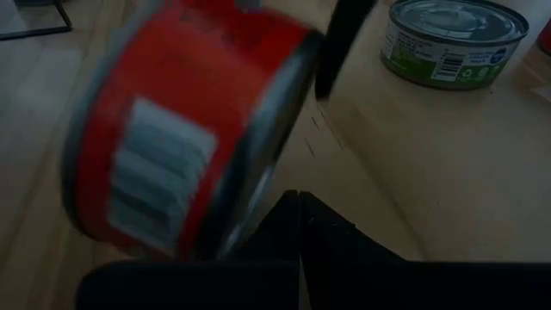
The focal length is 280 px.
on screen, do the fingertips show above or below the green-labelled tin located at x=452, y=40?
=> The fingertips appear below the green-labelled tin located at x=452, y=40 in the picture.
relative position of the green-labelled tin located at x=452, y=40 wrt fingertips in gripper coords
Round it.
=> Approximately 4 inches to the right, 3 inches up and 3 inches forward.
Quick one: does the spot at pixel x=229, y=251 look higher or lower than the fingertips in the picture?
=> The spot at pixel x=229, y=251 is lower in the picture.
